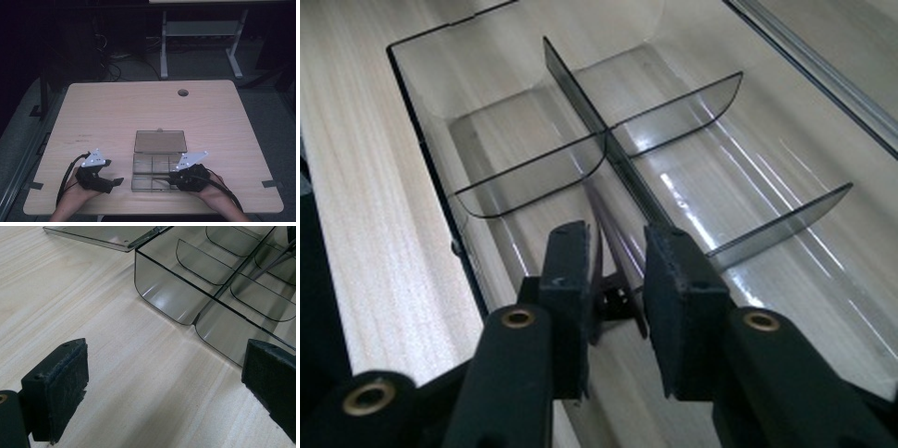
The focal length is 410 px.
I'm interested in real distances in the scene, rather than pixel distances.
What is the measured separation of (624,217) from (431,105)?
111 millimetres

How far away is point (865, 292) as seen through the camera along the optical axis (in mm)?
145

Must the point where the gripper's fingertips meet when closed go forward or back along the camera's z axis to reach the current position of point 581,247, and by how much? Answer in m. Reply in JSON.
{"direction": "back", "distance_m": 0.027}

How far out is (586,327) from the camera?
0.07m

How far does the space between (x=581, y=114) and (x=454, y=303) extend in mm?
97

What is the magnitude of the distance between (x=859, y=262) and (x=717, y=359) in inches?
4.21

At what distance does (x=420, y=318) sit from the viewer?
14.5cm

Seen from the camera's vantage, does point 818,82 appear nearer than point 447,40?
No

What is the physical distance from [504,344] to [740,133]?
151 mm

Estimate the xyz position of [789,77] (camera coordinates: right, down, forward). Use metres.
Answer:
(0.088, -0.068, 0.193)

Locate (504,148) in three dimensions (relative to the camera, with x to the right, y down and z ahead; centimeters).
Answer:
(-4.2, -3.4, 17.8)

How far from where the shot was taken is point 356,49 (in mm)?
214

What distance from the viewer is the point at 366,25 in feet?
0.73

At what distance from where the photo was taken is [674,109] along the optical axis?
0.16m

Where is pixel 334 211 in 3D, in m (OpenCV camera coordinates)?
(-0.113, -0.005, 0.167)

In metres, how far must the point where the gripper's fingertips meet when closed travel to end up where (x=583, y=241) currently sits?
0.03

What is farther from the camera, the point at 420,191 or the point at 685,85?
the point at 685,85

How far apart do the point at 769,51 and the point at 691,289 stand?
17.6 centimetres

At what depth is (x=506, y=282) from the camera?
0.15 meters

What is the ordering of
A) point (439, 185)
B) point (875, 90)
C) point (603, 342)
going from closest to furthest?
point (439, 185), point (603, 342), point (875, 90)

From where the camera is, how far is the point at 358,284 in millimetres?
151

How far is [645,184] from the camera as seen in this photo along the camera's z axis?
163mm

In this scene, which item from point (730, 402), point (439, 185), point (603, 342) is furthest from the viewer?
point (603, 342)

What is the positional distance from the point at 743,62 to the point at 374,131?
180 millimetres

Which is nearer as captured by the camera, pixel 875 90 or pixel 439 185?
pixel 439 185

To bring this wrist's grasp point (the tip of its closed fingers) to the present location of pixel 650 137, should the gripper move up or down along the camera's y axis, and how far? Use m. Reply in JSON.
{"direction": "up", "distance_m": 0.043}

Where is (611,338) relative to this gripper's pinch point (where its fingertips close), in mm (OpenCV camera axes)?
(2, 33, 26)
